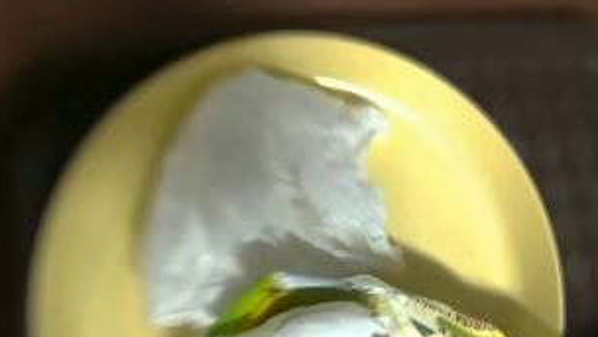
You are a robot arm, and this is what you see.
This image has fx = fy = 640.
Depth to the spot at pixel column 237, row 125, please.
Its depth is about 221mm.

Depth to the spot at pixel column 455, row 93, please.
Its depth is about 247mm.

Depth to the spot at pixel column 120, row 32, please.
Its depth is about 250mm.

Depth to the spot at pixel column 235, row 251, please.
Its depth is about 207mm.

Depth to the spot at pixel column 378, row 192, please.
Its depth is about 236mm.

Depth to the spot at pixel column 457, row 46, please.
Its depth is about 278mm.

